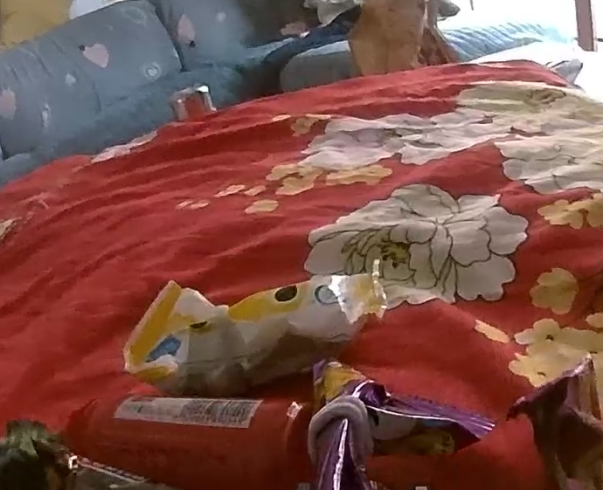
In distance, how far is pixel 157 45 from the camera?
252.9 cm

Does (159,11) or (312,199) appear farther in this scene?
(159,11)

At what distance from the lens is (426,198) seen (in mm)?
292

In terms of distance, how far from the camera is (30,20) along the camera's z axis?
232.4 cm

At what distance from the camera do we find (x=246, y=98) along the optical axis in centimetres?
210.2

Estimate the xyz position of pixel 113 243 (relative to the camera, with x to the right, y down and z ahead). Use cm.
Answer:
(-13.2, -0.6, 36.3)

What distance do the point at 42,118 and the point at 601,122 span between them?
7.816 ft

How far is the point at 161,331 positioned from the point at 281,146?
28.8 centimetres

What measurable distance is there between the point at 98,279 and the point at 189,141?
26.2 cm

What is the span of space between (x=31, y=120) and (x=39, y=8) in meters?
0.69

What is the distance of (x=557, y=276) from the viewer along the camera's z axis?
0.682 ft

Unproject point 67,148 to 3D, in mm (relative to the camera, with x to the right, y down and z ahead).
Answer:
(-867, -397, 1861)

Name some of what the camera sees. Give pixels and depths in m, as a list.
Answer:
- brown paper bag [398,30]: 0.911 m
- red can [192,104]: 0.835 m
- red tube [192,431]: 0.149 m
- yellow-white bag [253,335]: 0.193 m
- purple wrapper [345,462]: 0.109 m
- blue sofa [70,78]: 2.288 m

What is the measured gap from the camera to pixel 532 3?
214.3 cm

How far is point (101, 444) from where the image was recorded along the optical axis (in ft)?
0.54

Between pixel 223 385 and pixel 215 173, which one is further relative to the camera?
pixel 215 173

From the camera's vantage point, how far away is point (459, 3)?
239.3 cm

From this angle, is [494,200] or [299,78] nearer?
[494,200]
